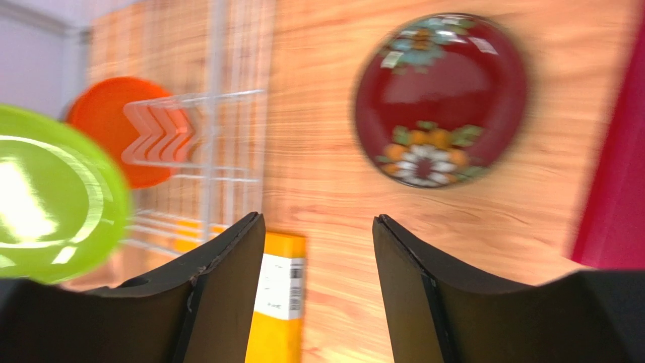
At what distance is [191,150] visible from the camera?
0.495 m

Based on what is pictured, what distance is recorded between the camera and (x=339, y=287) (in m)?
0.360

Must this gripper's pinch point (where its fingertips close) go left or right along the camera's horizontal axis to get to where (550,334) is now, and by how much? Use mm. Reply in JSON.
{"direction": "right", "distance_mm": 29}

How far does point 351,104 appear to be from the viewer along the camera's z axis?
33.9 centimetres

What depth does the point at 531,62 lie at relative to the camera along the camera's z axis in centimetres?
27.2

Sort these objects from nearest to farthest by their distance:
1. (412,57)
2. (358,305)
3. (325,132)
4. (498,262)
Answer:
(498,262) < (412,57) < (358,305) < (325,132)

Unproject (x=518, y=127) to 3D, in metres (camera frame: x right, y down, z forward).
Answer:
(0.165, -0.044, 0.266)

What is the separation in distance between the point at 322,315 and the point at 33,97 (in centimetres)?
75.0

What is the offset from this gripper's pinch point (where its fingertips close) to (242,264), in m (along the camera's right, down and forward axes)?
(-0.025, 0.012, -0.039)

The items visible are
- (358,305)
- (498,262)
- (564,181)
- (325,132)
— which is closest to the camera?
(564,181)

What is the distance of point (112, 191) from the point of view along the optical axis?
25.8 cm

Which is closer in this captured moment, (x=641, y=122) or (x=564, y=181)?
(x=641, y=122)

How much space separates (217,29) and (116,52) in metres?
0.282

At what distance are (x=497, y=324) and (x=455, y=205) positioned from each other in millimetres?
268

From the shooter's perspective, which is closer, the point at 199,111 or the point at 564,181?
the point at 564,181

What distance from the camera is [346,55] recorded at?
36.3 cm

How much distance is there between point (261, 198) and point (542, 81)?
1.049ft

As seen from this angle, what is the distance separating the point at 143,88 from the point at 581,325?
0.508 m

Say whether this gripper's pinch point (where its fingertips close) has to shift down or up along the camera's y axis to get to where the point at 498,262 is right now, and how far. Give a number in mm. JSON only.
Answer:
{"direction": "down", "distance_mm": 54}

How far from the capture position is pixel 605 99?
0.811 ft

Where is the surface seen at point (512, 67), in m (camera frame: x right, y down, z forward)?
(0.160, -0.093, 0.266)

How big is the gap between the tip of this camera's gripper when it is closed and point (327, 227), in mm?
222

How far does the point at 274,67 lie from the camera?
41.6 centimetres

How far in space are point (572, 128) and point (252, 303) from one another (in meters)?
0.278

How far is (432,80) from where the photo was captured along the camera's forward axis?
0.308 meters

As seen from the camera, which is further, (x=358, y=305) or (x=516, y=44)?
(x=358, y=305)

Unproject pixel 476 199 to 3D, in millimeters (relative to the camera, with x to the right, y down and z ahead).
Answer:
(142, 17, 291)
